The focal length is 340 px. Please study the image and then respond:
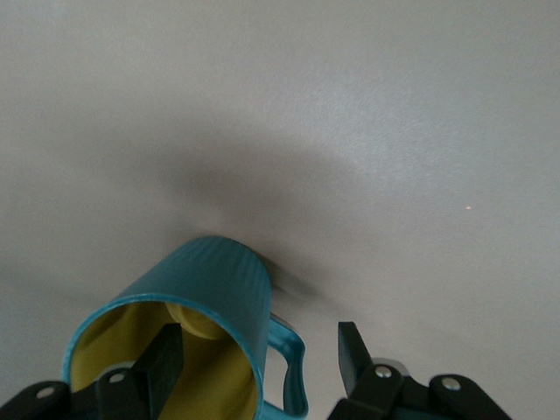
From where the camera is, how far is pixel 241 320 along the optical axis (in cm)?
14.7

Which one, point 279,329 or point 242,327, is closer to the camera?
point 242,327

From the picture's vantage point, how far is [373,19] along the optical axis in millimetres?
187

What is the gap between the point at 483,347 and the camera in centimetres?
22.2

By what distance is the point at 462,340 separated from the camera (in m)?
0.22

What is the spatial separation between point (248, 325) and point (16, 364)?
207 mm

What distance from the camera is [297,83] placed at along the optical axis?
196mm

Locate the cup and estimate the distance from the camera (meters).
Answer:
(201, 336), 0.220 meters

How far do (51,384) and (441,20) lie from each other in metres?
0.24

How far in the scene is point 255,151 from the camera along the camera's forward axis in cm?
20.4

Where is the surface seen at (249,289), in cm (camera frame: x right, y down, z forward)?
(-1.7, 4.1, 17.8)

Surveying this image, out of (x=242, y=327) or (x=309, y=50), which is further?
(x=309, y=50)

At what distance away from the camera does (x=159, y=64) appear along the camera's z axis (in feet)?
0.65

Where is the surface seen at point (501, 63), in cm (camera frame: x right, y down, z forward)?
(12.3, -8.3, 18.8)

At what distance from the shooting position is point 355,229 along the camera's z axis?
0.21 metres

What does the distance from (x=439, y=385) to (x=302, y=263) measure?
12.2 centimetres

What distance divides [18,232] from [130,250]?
0.08 m
